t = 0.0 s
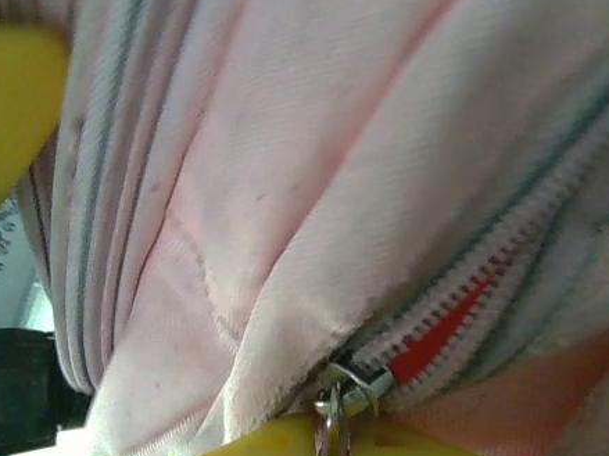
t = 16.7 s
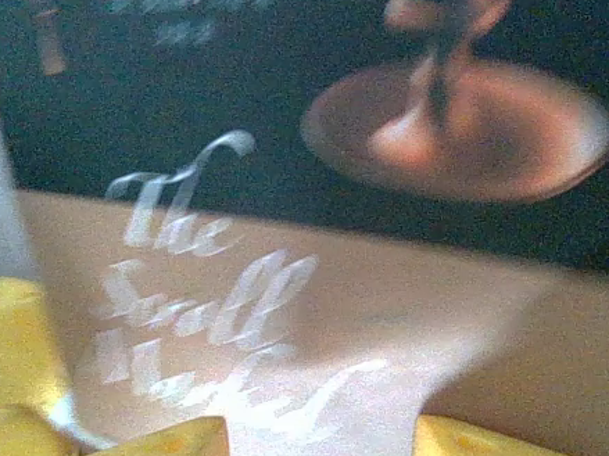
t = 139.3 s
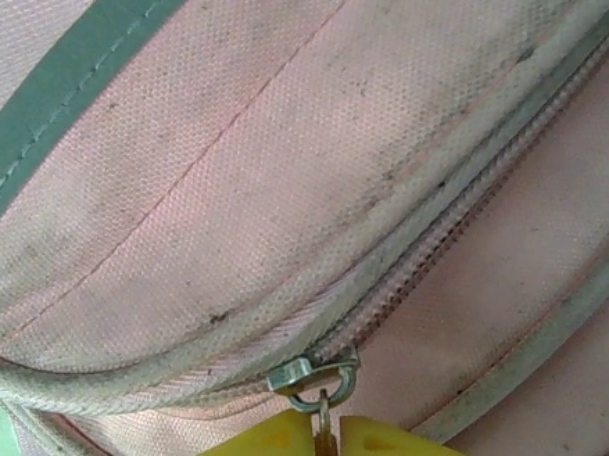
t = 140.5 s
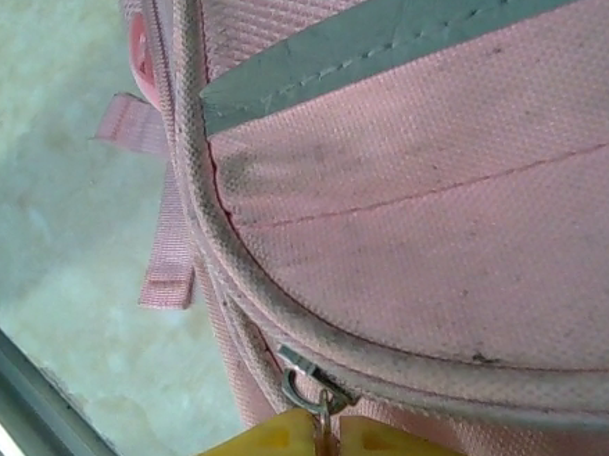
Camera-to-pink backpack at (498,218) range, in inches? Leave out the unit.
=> 3.0
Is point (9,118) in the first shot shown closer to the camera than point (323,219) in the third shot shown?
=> no
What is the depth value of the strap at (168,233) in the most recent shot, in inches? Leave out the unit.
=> 9.6
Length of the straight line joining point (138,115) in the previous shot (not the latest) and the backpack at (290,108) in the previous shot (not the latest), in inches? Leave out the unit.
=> 1.1
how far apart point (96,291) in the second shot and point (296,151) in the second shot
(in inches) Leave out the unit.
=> 2.4
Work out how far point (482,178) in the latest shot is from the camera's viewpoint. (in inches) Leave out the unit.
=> 3.0
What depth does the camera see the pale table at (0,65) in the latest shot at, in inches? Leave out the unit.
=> 13.5
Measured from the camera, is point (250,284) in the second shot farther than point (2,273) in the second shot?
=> no
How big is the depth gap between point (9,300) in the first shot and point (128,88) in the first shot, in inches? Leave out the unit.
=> 24.4
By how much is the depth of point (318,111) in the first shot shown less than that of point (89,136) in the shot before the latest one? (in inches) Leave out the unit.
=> 0.9
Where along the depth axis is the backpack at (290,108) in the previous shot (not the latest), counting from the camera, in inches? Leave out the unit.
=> 3.7
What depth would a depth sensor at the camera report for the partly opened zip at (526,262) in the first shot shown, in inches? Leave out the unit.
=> 2.8
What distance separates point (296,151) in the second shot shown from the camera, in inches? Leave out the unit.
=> 3.2
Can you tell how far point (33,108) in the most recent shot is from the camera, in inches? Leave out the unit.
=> 12.4
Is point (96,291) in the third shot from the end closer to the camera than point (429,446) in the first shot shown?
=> no
